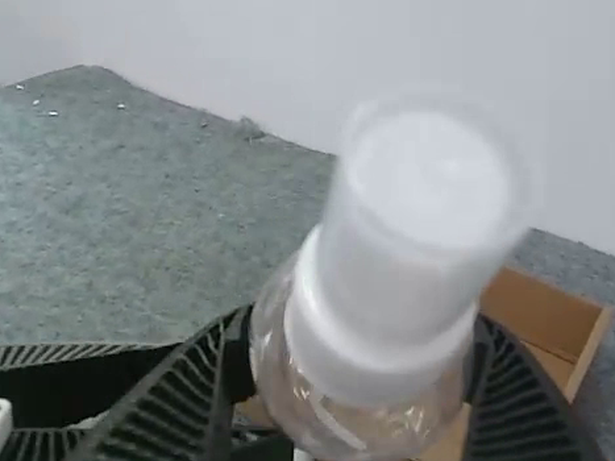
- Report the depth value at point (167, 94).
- approximately 71.3 cm
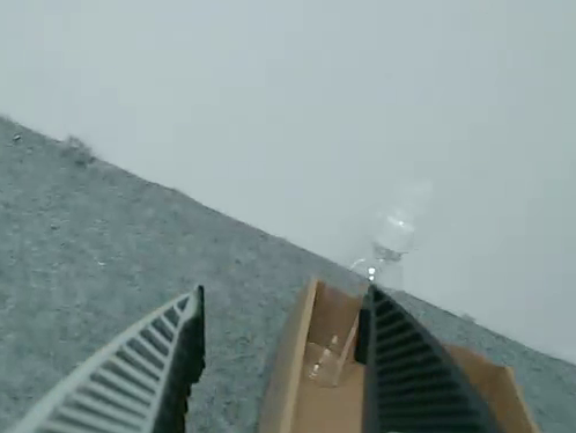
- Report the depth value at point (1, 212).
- approximately 38.6 cm
